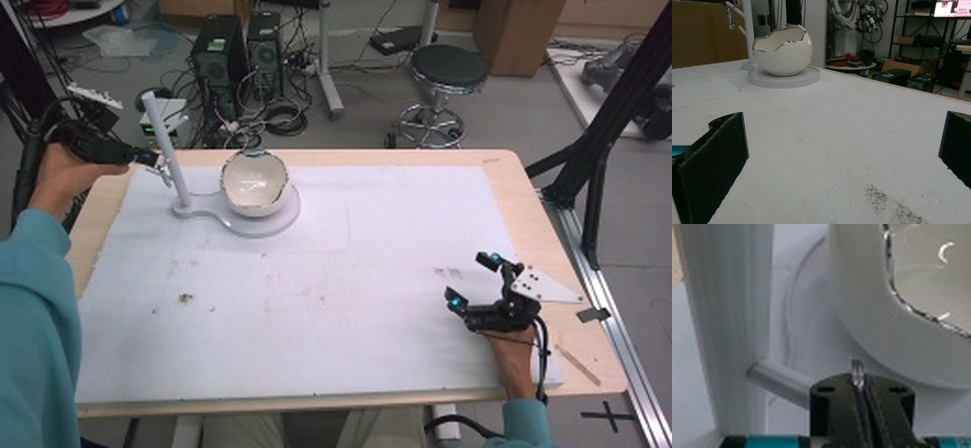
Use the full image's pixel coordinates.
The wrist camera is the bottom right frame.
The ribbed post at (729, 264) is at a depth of 10.3cm.
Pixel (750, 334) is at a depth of 12.7cm.
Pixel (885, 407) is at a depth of 9.9cm.
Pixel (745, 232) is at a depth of 9.8cm.
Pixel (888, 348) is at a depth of 24.0cm.
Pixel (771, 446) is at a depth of 8.8cm.
